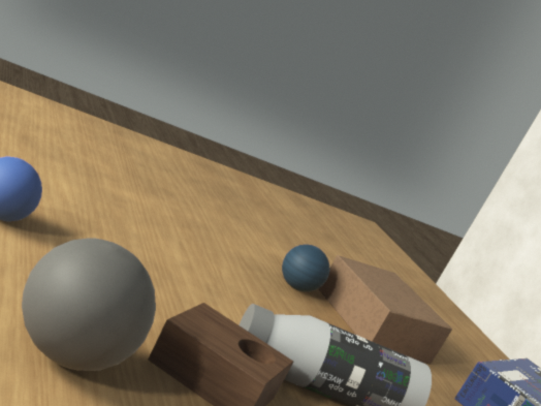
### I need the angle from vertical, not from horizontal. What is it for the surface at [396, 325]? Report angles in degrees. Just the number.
0

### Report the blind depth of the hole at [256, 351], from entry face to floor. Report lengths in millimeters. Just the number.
8

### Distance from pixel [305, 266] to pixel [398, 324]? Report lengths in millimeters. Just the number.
87

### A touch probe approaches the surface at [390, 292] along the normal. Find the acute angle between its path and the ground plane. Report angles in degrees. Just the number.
90

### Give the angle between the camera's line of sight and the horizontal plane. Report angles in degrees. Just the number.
14

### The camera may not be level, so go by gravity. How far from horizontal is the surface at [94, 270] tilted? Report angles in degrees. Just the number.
36

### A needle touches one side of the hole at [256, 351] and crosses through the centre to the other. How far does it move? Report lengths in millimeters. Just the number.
24

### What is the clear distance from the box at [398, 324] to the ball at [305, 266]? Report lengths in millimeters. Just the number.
10

